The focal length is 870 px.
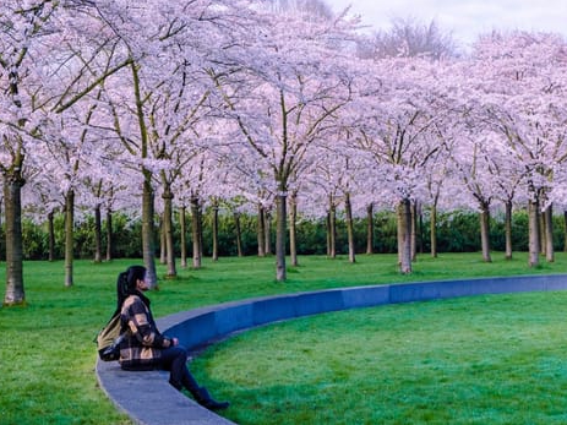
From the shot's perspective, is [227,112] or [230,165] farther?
[230,165]

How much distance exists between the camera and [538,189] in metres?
32.4

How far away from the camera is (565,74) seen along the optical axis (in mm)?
33113

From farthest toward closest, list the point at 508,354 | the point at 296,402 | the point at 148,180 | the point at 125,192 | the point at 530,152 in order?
the point at 125,192 > the point at 530,152 > the point at 148,180 > the point at 508,354 > the point at 296,402

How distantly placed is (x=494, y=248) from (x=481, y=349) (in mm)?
40660

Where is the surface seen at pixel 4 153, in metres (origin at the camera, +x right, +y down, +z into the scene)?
(-8.01, -1.69, 25.06)

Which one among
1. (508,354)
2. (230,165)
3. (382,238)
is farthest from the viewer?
(382,238)

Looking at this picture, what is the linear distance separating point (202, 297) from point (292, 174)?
15016 millimetres

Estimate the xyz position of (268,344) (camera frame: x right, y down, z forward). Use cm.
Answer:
(-22, 200, 1311)

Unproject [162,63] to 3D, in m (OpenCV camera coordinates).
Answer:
(-2.58, -3.18, 18.49)

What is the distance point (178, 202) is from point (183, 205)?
1.75 meters

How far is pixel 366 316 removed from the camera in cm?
1720

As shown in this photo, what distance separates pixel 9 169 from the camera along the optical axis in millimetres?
17721

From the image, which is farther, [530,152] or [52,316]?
[530,152]

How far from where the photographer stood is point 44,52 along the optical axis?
22.6 metres

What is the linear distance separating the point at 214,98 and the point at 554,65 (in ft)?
59.7

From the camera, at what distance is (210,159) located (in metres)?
32.9

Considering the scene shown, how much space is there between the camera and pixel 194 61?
724 inches

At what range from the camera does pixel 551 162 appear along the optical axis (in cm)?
3159

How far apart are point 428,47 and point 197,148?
53.9 meters

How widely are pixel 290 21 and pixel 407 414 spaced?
21.8 m

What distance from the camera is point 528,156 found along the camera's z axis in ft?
109

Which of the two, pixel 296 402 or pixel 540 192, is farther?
pixel 540 192
